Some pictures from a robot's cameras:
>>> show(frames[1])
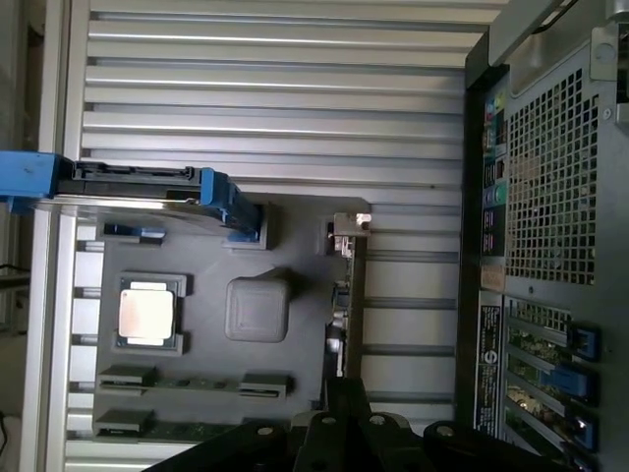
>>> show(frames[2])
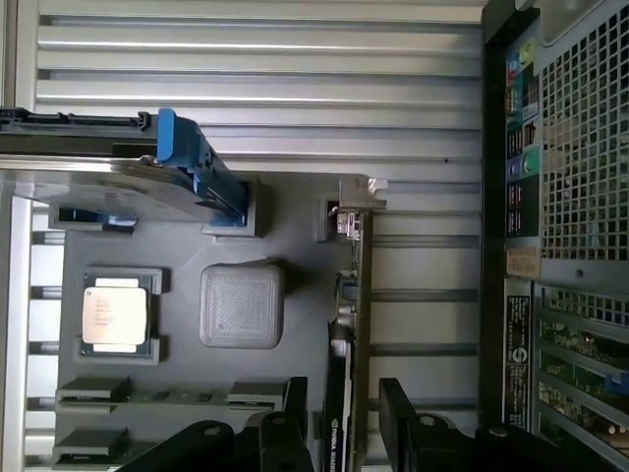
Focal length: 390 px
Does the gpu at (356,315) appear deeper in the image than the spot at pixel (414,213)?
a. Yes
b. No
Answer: b
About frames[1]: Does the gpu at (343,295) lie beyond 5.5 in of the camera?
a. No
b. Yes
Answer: b
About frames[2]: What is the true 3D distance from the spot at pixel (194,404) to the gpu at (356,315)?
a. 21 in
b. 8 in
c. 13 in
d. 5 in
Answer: d
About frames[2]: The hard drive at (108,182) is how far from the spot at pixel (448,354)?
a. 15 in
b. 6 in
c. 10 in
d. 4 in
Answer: c
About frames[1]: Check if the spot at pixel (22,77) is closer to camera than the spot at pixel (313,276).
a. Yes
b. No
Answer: b
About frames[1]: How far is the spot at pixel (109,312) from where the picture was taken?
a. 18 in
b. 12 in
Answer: b
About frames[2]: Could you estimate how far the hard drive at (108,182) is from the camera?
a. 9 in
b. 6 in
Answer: b
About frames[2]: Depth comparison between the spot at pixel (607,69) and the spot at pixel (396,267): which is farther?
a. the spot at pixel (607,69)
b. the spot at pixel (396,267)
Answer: b
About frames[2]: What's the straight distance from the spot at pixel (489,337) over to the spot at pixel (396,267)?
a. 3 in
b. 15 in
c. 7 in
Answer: a
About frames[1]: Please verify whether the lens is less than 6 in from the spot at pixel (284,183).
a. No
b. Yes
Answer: a
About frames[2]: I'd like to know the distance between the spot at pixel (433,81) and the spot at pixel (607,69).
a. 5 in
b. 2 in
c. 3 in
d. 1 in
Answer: a
